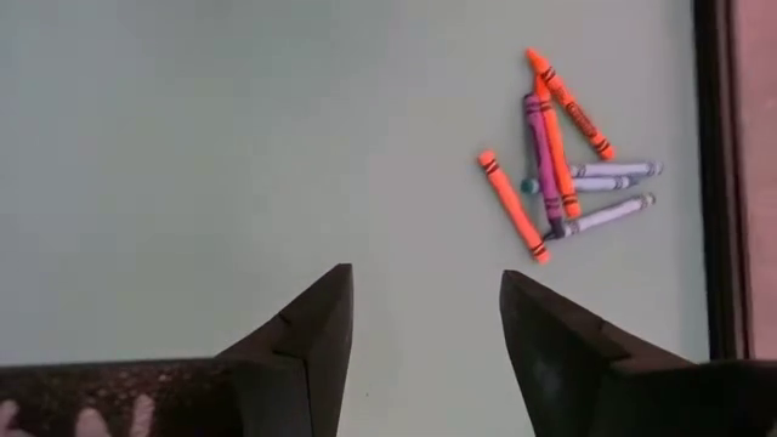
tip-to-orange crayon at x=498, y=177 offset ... 4.9 cm to the right, 0.0 cm up, 12.2 cm forward.
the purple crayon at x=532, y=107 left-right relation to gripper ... Right.
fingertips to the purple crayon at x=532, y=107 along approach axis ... 14.0 cm.
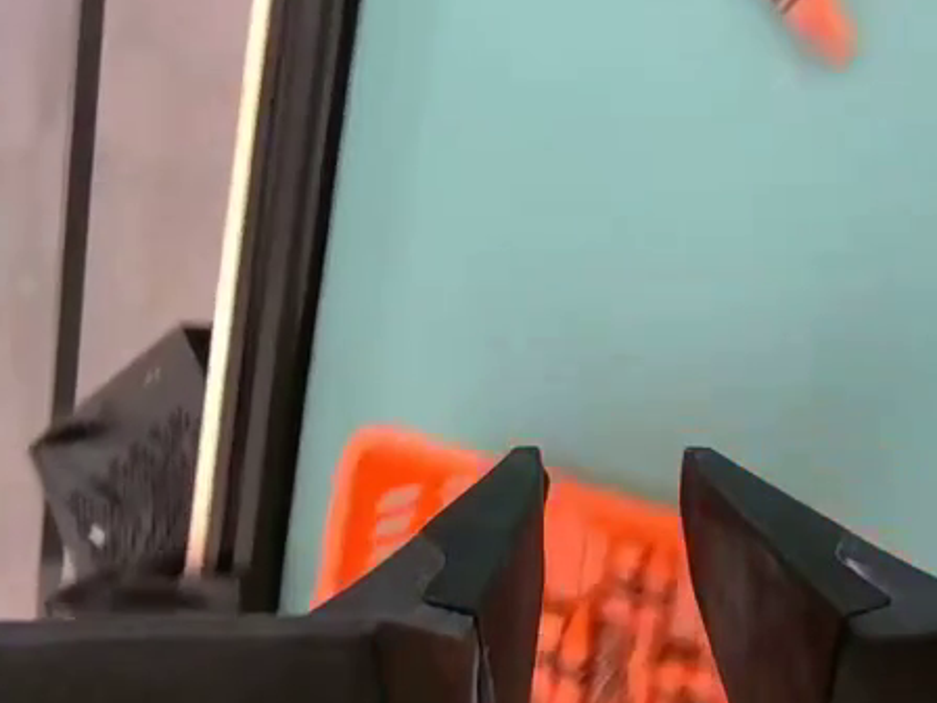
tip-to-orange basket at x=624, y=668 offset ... 1.0 cm to the right, 8.4 cm down, 4.7 cm forward.
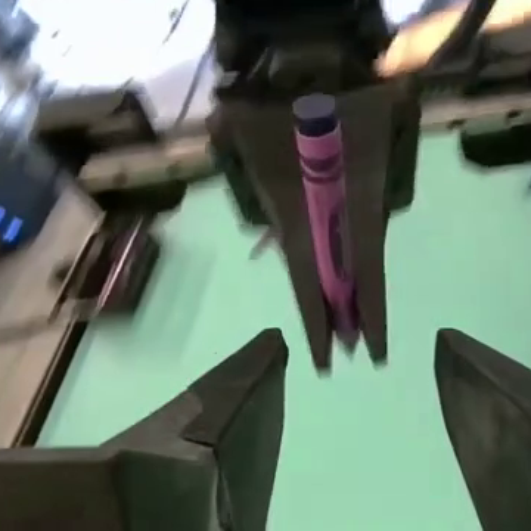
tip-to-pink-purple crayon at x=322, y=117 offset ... 0.9 cm to the left, 5.1 cm up, 0.8 cm forward.
